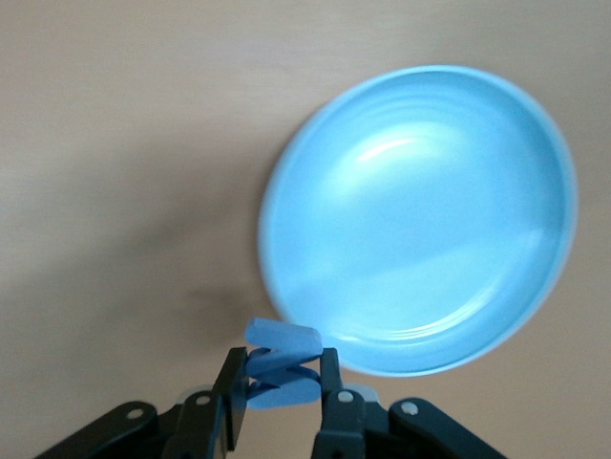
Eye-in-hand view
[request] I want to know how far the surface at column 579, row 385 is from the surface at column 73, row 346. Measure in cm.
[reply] 39.5 centimetres
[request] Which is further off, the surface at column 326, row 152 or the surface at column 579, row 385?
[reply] the surface at column 579, row 385
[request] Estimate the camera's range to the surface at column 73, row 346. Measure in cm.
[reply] 24.4 centimetres
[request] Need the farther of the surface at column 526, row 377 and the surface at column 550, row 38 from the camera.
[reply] the surface at column 526, row 377
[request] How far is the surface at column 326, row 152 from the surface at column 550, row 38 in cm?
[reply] 15.8 centimetres
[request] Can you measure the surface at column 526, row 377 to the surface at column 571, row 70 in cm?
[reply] 23.2 centimetres
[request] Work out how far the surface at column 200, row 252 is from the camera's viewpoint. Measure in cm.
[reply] 23.7 centimetres
